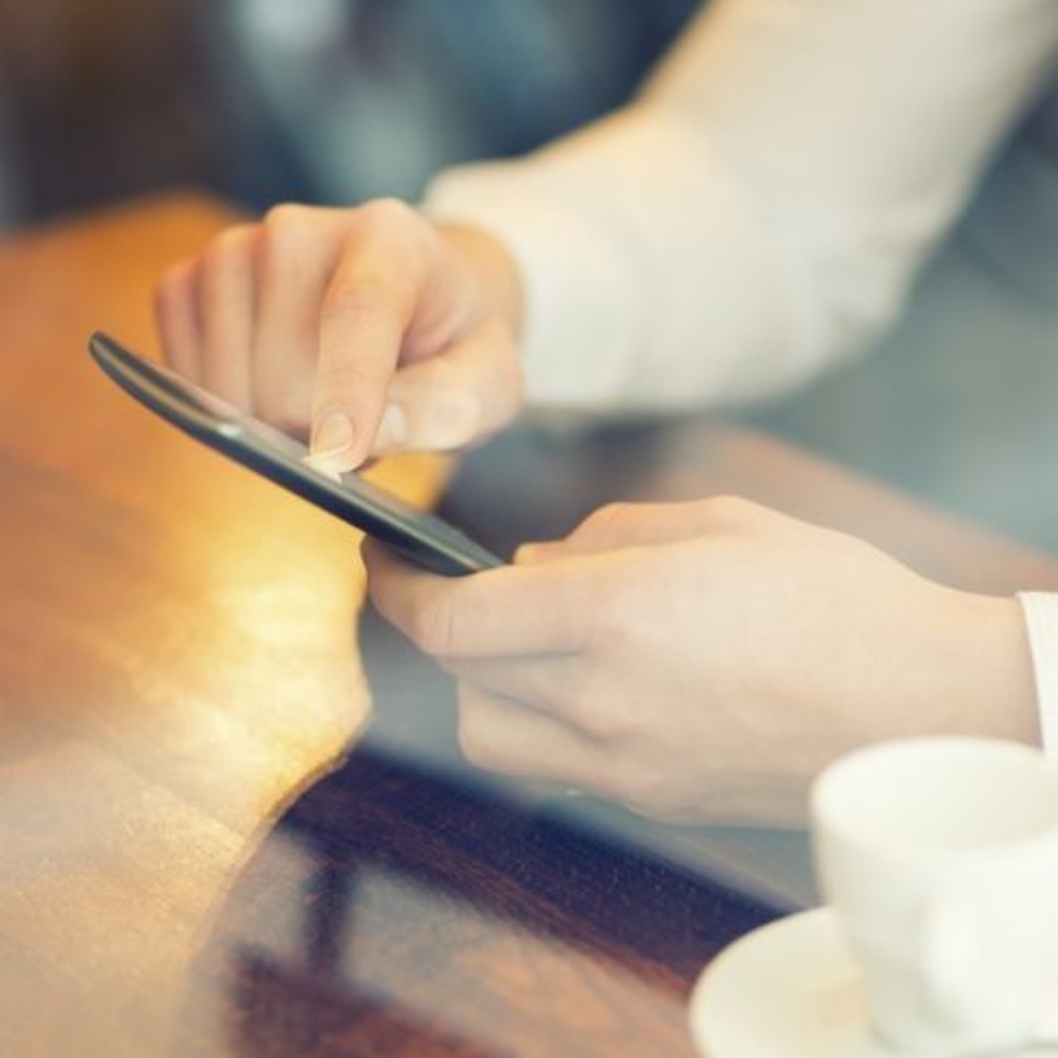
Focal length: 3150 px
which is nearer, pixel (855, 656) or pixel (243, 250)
Pixel (855, 656)

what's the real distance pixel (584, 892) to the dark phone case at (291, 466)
12.2 centimetres

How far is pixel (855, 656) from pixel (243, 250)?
26.8 centimetres

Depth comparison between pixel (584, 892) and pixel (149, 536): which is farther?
Pixel (149, 536)

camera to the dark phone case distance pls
73.9 centimetres

